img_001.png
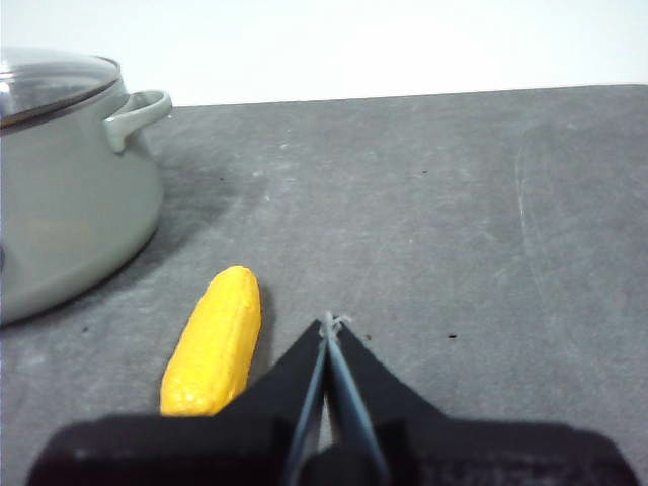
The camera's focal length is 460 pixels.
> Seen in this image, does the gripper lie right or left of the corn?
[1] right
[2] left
1
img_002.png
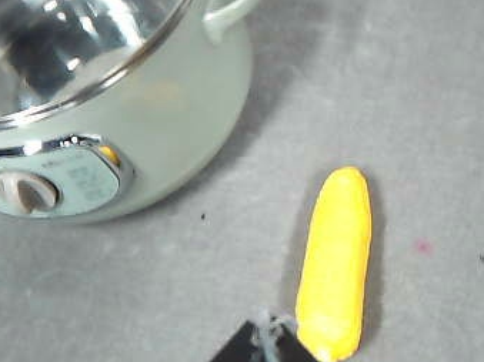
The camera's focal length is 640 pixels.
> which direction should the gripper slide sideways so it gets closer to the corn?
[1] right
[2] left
1
